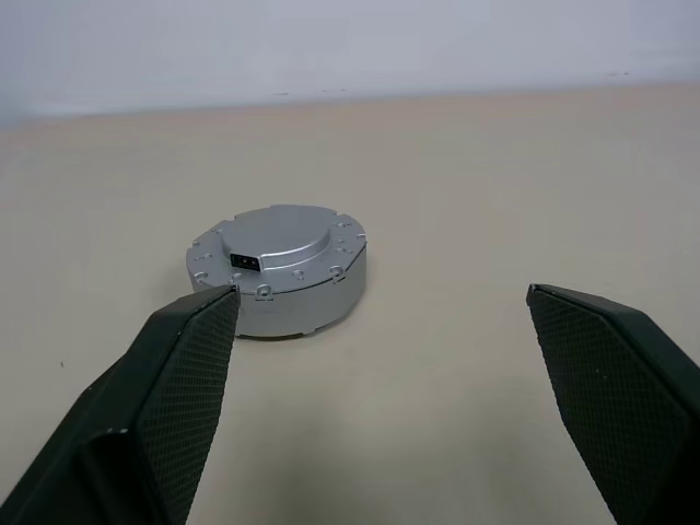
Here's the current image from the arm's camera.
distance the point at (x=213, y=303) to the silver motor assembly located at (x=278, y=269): 11.6 centimeters.
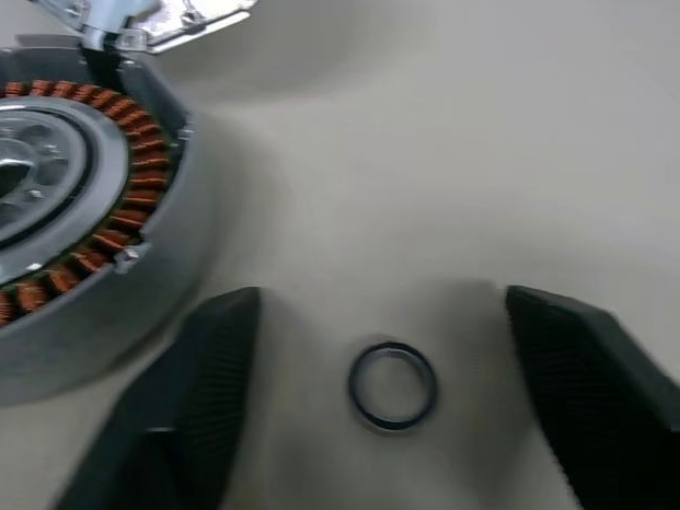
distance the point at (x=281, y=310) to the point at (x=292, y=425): 2.6 centimeters.
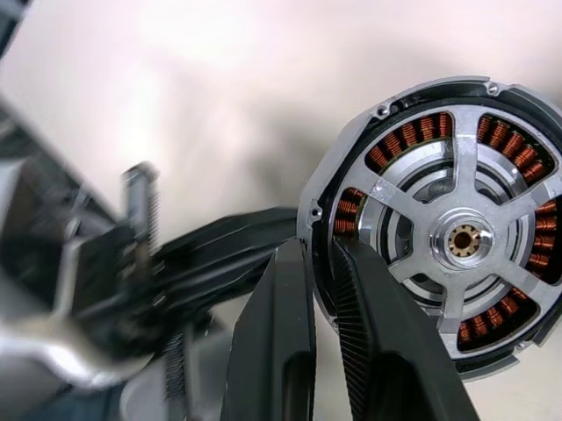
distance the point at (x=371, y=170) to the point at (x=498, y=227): 3.7 centimeters.
